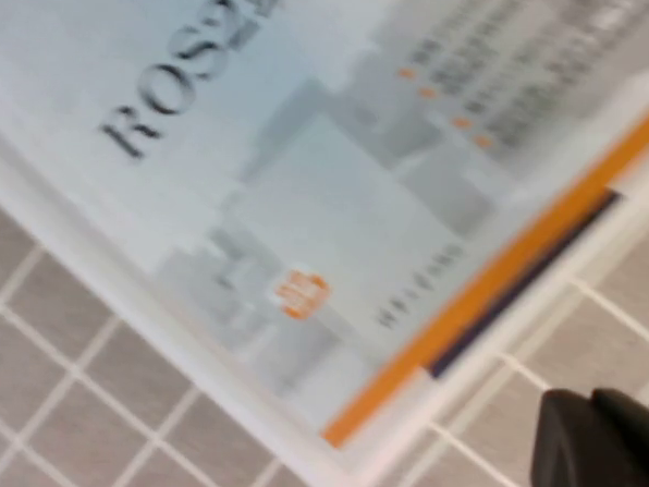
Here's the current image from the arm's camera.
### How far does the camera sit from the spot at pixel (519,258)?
About 18.8 centimeters

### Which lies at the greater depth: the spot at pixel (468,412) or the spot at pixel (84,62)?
The spot at pixel (468,412)

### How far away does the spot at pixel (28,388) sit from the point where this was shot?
About 28.7 centimeters

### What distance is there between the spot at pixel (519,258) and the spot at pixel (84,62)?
About 14.3 centimeters

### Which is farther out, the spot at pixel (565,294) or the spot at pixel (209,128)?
The spot at pixel (565,294)

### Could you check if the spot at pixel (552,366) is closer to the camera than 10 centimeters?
No

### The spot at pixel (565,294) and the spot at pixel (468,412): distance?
About 6.2 centimeters

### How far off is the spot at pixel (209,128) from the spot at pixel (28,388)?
About 16.2 centimeters

